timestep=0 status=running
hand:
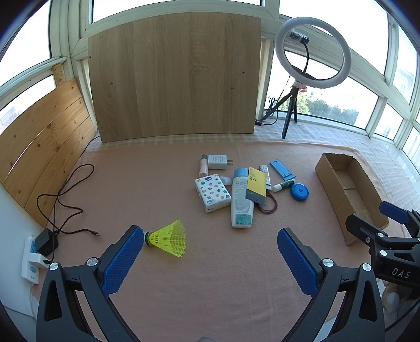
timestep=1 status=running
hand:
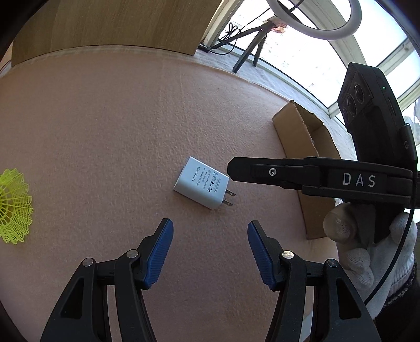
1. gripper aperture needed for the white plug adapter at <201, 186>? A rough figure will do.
Roughly 46 mm.
